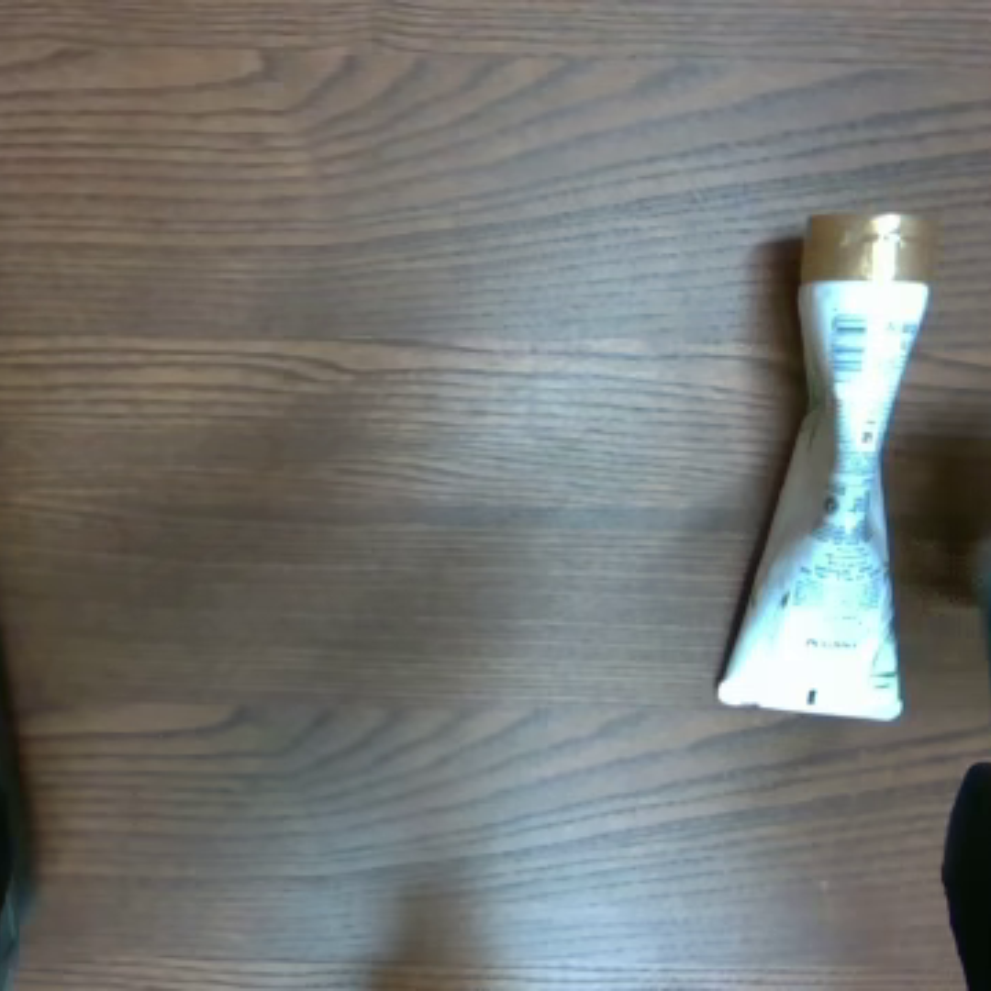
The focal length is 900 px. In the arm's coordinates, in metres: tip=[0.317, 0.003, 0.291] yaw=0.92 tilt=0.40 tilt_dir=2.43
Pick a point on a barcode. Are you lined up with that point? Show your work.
Barcode: pixel (849, 326)
Where the gripper would land: (442, 536)
Offset right in the image ~ 0.152 m
Offset up in the image ~ 0.088 m
Image right, in the arm's axes = (cos(yaw), sin(yaw)) = (cos(0.92), sin(0.92)) = (0.606, 0.796)
Image up, in the arm's axes = (-sin(yaw), cos(yaw)) = (-0.796, 0.606)
Move = offset right * image right + offset up * image up = 0.152 * (0.606, 0.796) + 0.088 * (-0.796, 0.606) = (0.022, 0.174) m
Goal = tip + move = (0.317, 0.003) + (0.022, 0.174) = (0.339, 0.177) m
Length of the move = sqrt(0.022**2 + 0.174**2) = 0.175 m
Lined up (within 0.02 m)? 0.175 >= 0.02, so no
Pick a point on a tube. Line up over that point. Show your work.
Tube: pixel (810, 659)
Where the gripper would land: (442, 536)
Offset right in the image ~ 0.156 m
Offset up in the image ~ -0.047 m
Image right, in the arm's axes = (cos(yaw), sin(yaw)) = (cos(0.92), sin(0.92)) = (0.606, 0.796)
Image up, in the arm's axes = (-sin(yaw), cos(yaw)) = (-0.796, 0.606)
Move = offset right * image right + offset up * image up = 0.156 * (0.606, 0.796) + (-0.047) * (-0.796, 0.606) = (0.132, 0.096) m
Goal = tip + move = (0.317, 0.003) + (0.132, 0.096) = (0.449, 0.099) m
Length of the move = sqrt(0.132**2 + 0.096**2) = 0.163 m
Lined up before moving (within 0.02 m)? 0.163 >= 0.02, so no
